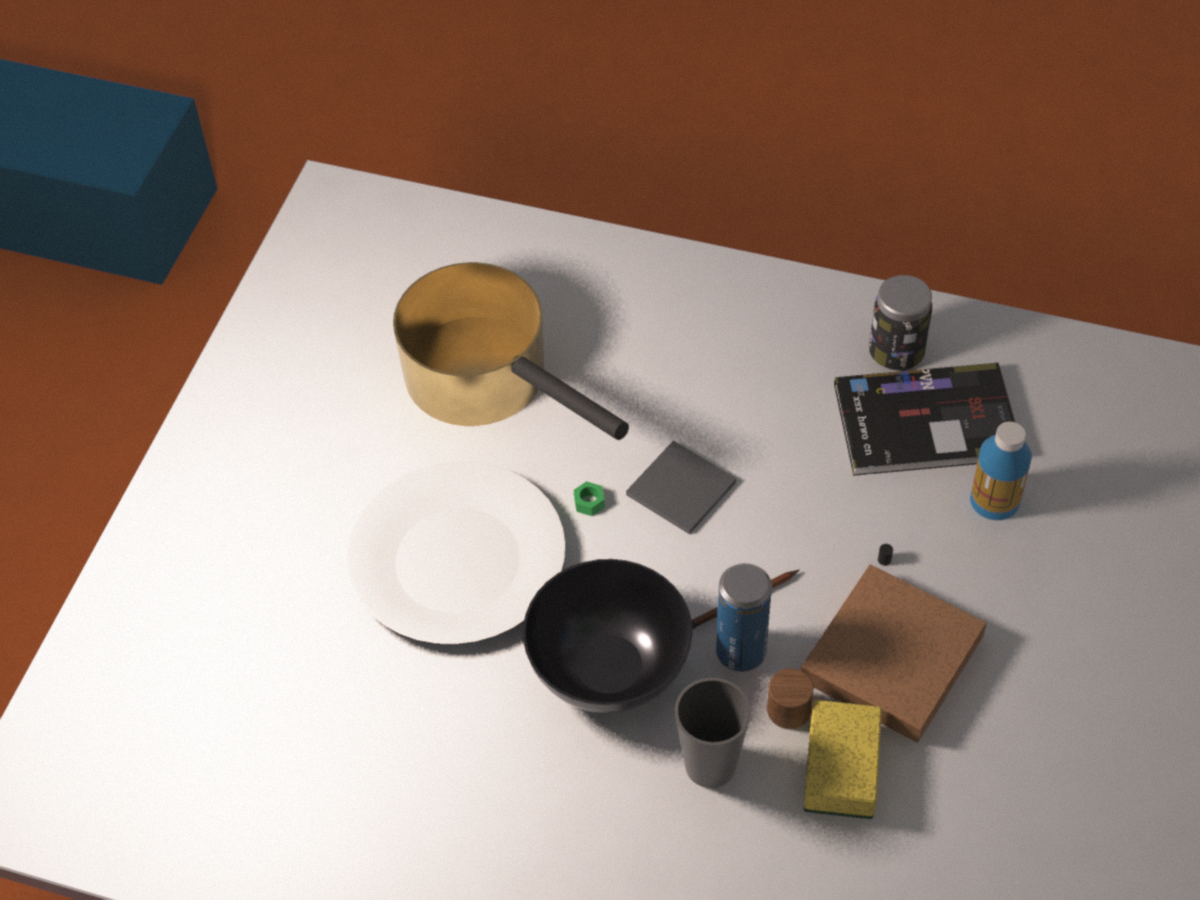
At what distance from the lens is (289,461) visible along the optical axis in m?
2.214

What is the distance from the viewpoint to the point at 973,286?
3.450 metres

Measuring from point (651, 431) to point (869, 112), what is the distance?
1678mm

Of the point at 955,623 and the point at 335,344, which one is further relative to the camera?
the point at 335,344

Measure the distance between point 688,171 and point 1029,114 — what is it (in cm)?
66.5

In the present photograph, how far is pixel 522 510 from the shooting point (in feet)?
7.054

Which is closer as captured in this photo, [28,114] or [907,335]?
[907,335]

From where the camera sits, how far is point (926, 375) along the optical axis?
224.6 cm

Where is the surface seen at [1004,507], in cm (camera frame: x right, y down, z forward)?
(44.1, 6.3, 212.2)

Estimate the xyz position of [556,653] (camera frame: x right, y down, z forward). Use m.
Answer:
(-0.046, 0.213, 2.039)

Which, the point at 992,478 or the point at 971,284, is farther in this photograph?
the point at 971,284

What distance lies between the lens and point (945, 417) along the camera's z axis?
220.9cm

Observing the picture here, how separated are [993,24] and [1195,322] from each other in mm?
818

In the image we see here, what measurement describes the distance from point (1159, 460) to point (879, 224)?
1.428 meters

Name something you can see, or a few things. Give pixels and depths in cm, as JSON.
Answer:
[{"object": "bottle", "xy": [1001, 473], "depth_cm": 207.3}, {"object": "nut", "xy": [589, 491], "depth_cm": 216.9}]

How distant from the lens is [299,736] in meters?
2.004

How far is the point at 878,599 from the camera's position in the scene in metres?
2.051

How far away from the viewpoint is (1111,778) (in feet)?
6.408
